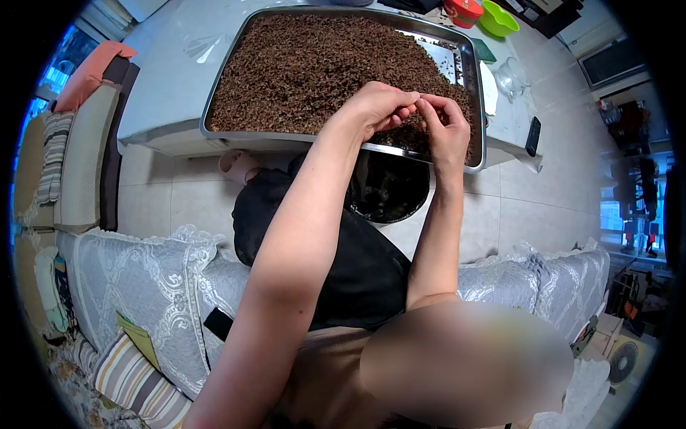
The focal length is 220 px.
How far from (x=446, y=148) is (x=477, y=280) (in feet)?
1.47

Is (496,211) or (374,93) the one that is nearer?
(374,93)

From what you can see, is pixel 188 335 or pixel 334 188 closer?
pixel 334 188

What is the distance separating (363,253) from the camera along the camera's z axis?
0.33m

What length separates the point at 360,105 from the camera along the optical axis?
0.24 m

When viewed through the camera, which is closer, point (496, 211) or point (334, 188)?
point (334, 188)

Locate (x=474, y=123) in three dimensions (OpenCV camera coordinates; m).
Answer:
(0.288, -0.215, 0.396)

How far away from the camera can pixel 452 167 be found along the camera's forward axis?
278 millimetres

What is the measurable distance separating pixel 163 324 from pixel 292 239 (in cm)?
56.0

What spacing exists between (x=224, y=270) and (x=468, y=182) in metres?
1.02

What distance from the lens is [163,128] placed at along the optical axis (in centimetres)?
39.3

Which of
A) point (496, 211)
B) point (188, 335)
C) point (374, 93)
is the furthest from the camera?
point (496, 211)

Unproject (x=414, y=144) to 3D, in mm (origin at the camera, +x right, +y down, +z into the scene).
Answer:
(131, -143, 384)

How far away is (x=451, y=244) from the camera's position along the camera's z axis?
0.32 meters

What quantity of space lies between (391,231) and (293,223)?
2.278 ft

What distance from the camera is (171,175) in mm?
765

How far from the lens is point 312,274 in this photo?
236 millimetres

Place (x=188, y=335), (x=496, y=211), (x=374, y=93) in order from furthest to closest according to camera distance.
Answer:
(x=496, y=211) → (x=188, y=335) → (x=374, y=93)

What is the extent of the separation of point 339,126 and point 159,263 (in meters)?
0.58

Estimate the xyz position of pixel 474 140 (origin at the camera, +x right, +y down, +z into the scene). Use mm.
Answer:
(280, -172, 396)

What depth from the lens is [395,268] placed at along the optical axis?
0.38m

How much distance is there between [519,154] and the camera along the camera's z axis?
19.39 inches

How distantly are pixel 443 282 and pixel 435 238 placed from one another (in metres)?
0.08
